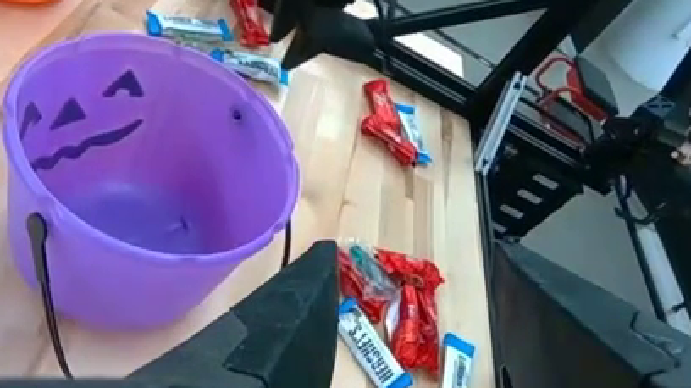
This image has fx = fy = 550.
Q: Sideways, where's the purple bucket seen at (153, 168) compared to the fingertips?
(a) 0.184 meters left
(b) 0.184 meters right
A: a
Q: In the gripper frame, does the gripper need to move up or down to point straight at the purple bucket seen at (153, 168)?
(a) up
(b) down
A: b
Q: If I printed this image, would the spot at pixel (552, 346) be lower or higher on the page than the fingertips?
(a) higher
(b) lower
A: b
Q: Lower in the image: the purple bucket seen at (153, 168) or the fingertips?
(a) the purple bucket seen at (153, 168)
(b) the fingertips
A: b
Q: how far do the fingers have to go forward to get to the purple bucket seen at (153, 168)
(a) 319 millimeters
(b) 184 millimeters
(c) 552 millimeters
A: a
